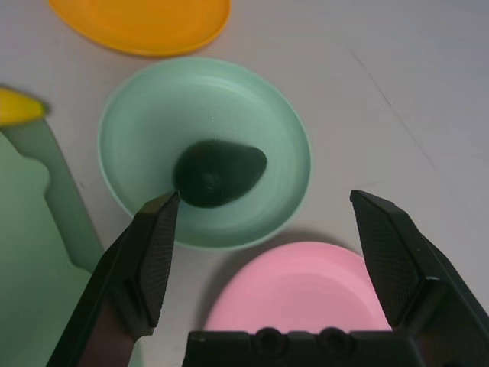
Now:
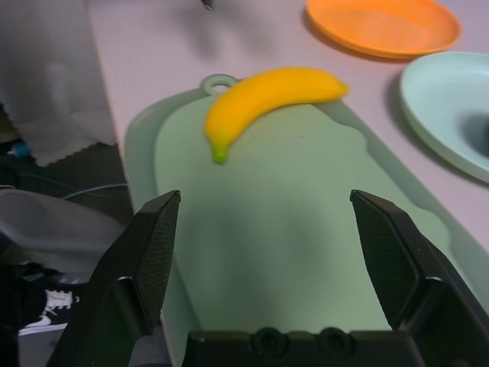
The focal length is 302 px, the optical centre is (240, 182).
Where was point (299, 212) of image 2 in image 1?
out of view
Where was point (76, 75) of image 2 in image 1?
out of view
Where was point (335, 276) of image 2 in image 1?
out of view
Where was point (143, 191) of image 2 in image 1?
out of view
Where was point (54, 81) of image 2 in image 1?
out of view
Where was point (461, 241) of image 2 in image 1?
hidden
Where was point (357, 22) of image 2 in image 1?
out of view
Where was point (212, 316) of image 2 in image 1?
out of view
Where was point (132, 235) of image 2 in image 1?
on the gripper
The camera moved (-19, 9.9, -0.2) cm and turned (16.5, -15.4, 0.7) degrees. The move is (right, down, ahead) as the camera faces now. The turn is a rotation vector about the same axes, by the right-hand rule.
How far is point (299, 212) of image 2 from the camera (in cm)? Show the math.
Match in image 1: out of view, so can't triangulate
Depth by eye ≈ 21.5 cm
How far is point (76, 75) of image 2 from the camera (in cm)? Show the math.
Match in image 1: out of view, so can't triangulate
Depth by eye ≈ 114.0 cm
